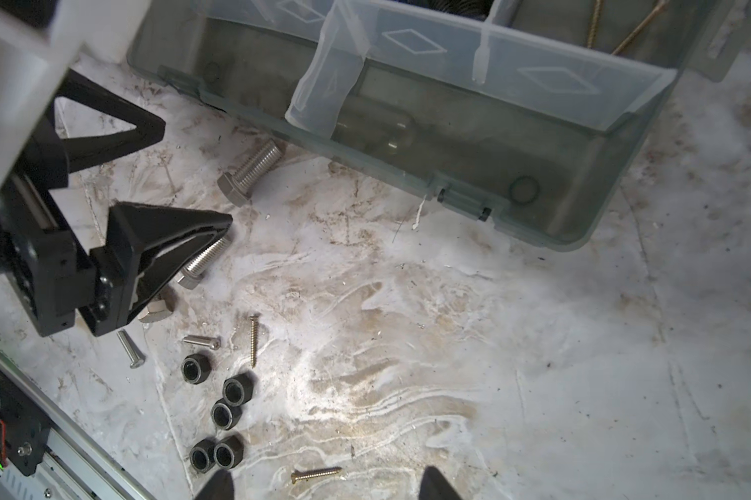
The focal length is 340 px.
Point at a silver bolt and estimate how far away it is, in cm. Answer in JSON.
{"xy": [235, 184], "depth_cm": 24.0}
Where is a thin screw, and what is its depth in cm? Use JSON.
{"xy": [328, 470], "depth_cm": 24.4}
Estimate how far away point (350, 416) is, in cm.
23.8
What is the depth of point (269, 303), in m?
0.257
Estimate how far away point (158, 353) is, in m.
0.299
